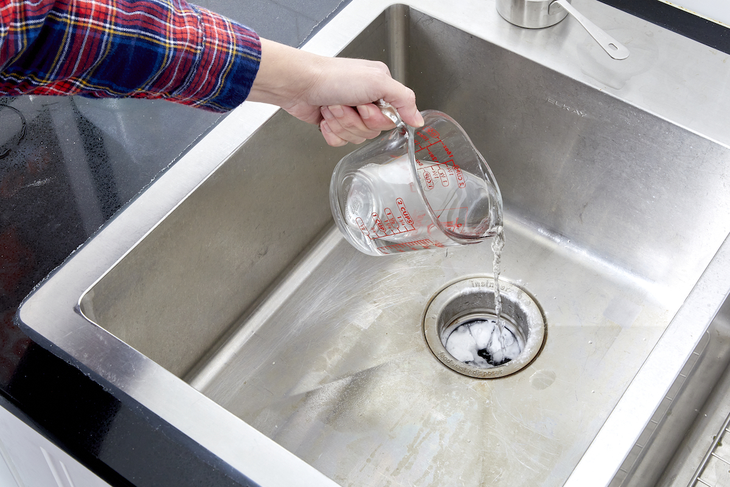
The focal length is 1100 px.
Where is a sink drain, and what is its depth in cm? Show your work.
Position in the image: (479, 332)
Edge pixels: (423, 321), (543, 334)
Apparent size = sqrt((543 - 423)**2 + (334 - 321)**2) = 121 px
True size ~ 11.2 cm
Depth = focal length * true size / apparent size = 1100 * 11.2 / 121 = 101.8 cm
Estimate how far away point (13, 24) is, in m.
0.68
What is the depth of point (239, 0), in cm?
107.6
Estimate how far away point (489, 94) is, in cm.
100.3
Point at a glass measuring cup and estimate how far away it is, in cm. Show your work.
Position in the image: (416, 190)
Edge pixels: (330, 197), (495, 182)
Apparent size = sqrt((495 - 330)**2 + (197 - 182)**2) = 166 px
True size ~ 12.7 cm
Depth = focal length * true size / apparent size = 1100 * 12.7 / 166 = 84.2 cm
